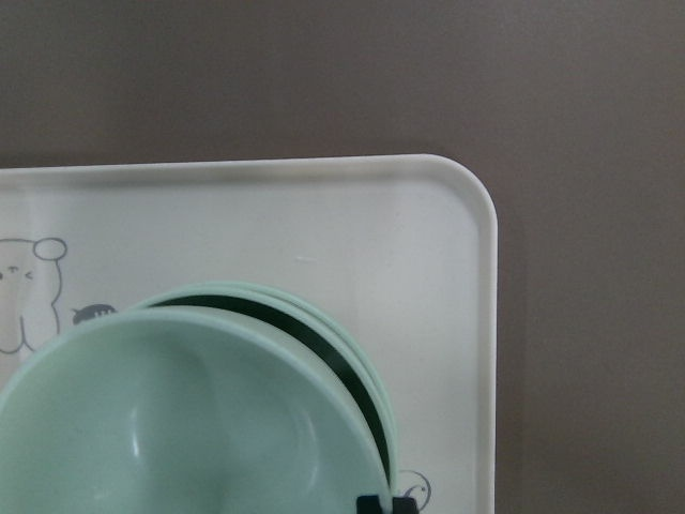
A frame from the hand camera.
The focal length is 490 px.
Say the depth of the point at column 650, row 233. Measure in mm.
228 mm, roughly.
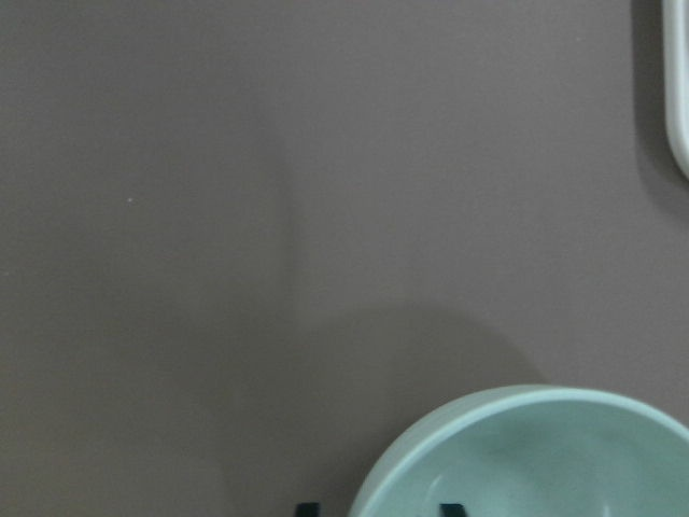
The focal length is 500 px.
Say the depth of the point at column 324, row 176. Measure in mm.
186 mm, roughly.
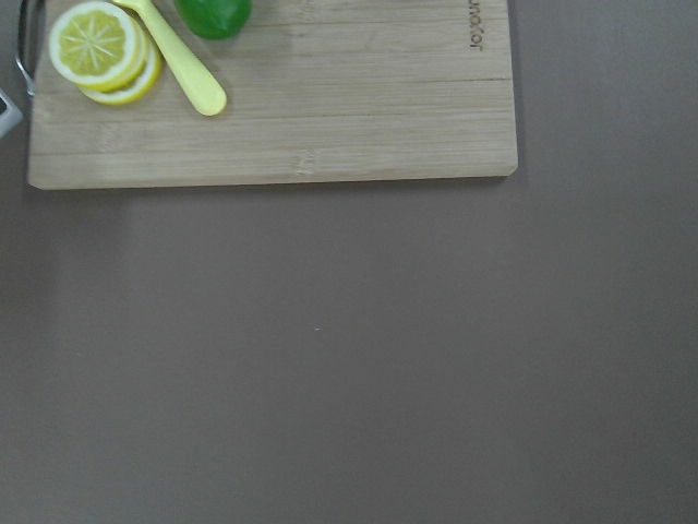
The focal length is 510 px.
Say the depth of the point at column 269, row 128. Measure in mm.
318 mm, roughly.
